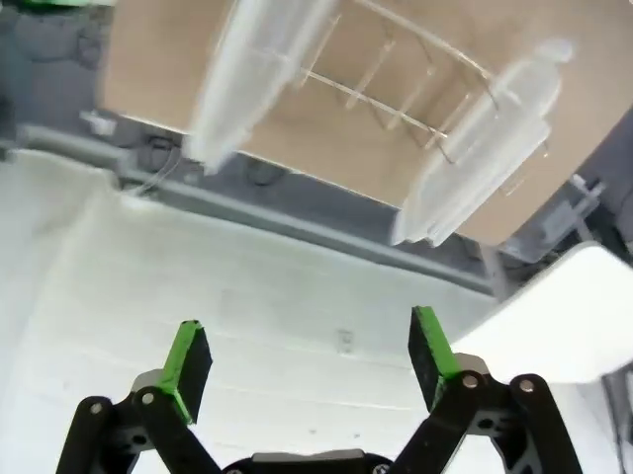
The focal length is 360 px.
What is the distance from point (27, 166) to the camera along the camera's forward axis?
1.310 metres

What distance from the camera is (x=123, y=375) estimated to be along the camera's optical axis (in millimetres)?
1017

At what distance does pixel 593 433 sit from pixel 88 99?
10.977 ft

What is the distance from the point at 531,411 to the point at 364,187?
0.368 meters

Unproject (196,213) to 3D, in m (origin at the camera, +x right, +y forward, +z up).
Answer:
(-0.580, 1.610, 0.139)

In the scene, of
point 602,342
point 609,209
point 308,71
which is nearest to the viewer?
point 308,71

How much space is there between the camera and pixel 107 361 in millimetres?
1018

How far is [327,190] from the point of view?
1.615m

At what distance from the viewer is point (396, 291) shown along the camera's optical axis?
1.817 metres

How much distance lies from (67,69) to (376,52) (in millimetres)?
1585

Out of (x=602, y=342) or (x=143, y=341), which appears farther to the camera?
(x=143, y=341)

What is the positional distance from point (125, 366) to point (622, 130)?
2.272 metres

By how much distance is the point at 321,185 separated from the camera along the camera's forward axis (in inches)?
62.85

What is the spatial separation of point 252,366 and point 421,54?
121.0 centimetres

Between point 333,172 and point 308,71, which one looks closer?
point 308,71

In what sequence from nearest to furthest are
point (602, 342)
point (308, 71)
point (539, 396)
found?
point (539, 396) → point (308, 71) → point (602, 342)

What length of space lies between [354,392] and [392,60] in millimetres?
1315

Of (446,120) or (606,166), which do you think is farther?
(606,166)

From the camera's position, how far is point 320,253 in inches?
70.21

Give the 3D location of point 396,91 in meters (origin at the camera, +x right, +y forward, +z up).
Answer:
(0.076, 0.336, 0.154)

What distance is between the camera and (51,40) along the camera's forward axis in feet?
3.514

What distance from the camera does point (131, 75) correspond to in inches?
12.95

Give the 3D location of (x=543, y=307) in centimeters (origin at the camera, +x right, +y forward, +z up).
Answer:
(45.8, 63.3, -13.2)
